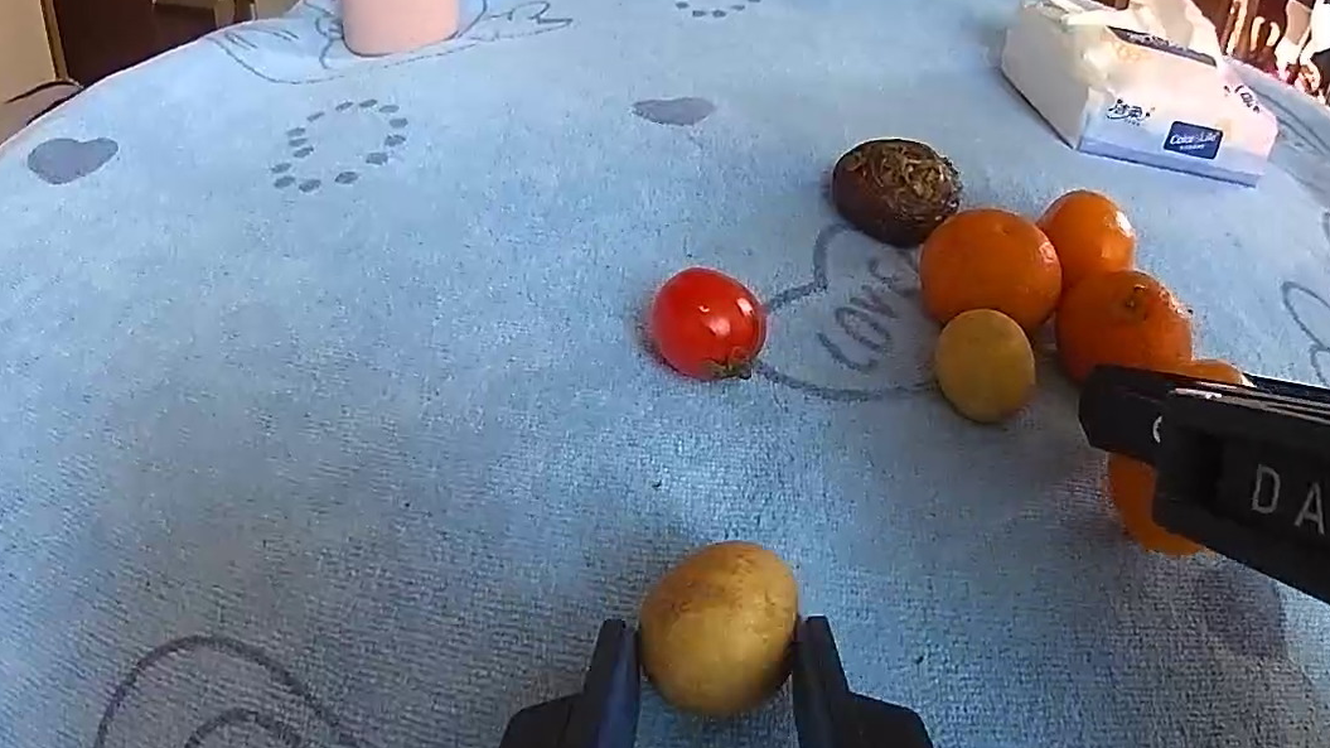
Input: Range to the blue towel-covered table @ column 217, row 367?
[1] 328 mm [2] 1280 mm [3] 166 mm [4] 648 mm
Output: 3
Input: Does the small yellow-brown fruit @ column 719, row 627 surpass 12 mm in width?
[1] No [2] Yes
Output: 2
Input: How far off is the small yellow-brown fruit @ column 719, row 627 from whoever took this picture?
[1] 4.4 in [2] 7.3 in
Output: 1
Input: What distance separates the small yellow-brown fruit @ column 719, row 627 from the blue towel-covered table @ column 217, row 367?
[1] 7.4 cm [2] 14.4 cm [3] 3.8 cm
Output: 2
